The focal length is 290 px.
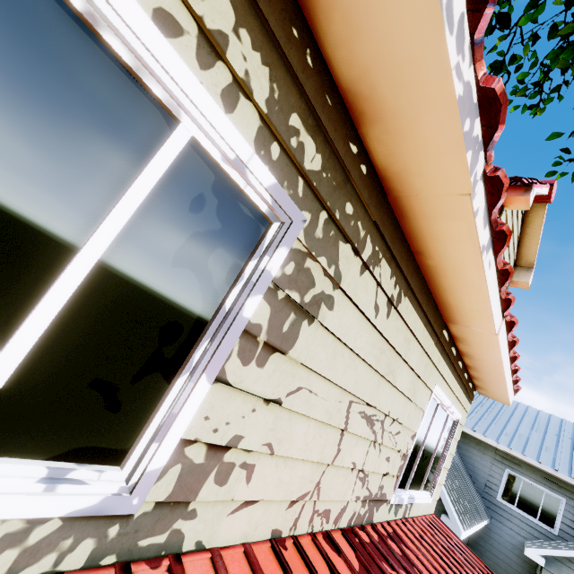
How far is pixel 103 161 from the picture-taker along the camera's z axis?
0.86 metres

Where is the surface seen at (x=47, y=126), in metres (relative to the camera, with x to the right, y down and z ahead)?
(-0.64, -0.42, 0.76)

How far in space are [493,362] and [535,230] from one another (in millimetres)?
2969

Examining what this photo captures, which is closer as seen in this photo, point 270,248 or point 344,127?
point 270,248

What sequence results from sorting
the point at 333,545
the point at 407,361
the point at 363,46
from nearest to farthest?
the point at 363,46
the point at 333,545
the point at 407,361

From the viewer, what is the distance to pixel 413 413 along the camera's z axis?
307 centimetres

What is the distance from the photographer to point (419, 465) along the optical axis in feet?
12.5

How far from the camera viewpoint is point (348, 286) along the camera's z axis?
5.78 ft

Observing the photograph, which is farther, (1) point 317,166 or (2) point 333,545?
(2) point 333,545

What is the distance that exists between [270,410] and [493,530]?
56.0ft

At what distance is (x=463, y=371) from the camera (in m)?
4.24

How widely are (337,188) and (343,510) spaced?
98.4 inches

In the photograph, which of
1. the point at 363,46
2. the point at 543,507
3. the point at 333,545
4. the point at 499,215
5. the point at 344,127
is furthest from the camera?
the point at 543,507

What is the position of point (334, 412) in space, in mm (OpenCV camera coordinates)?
(326, 849, 1948)

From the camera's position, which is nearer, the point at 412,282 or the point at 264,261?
the point at 264,261

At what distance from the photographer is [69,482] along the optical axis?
0.92 metres

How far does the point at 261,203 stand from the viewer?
4.08 feet

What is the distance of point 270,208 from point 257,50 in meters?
0.57

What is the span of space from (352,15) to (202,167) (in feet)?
2.69

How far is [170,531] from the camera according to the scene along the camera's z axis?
1218mm

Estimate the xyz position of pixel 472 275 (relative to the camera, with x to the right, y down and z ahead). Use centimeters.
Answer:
(142, -9, 219)

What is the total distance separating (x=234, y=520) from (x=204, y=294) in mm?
1213

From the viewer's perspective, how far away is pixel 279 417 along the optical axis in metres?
1.57
